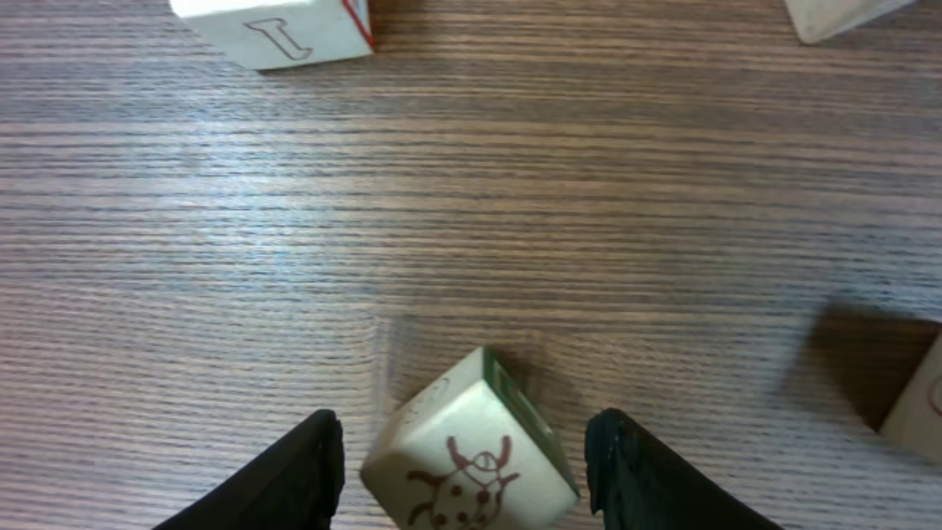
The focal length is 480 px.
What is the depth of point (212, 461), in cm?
12.2
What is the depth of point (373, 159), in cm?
11.7
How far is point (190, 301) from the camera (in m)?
0.121
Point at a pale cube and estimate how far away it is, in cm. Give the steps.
Position in the image: (273, 34)
Opposite edges: (200, 34), (370, 34)
Size in the image = 370 - 200 = 170 px
Physical size: about 3.4 cm
Distance = focal length * physical size / size in the image = 480 * 3.4 / 170 = 9.6 cm
